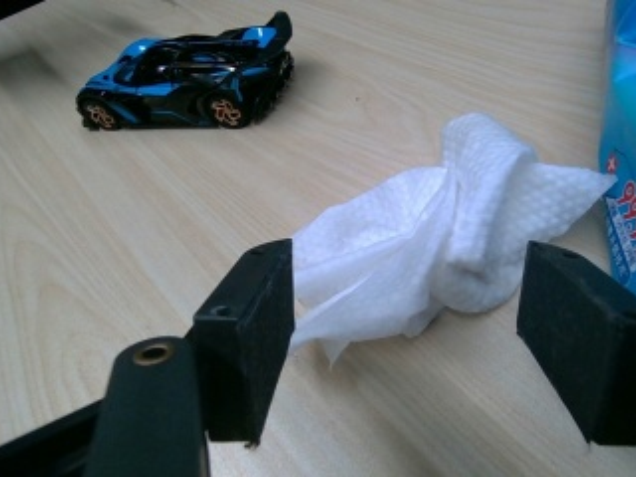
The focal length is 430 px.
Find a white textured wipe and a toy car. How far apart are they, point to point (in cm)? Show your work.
White textured wipe: pixel (414, 251), depth ≈ 10.7 cm
Toy car: pixel (193, 80), depth ≈ 23.4 cm
Offset in the image plane ≈ 13.8 cm
Depth offset = 23.4 - 10.7 = 12.7 cm
Distance = √(offset in the image plane² + depth offset²) = √(13.8² + 12.7²) = 18.8 cm
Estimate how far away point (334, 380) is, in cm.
14.0
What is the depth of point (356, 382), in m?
0.14
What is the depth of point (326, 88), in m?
0.25
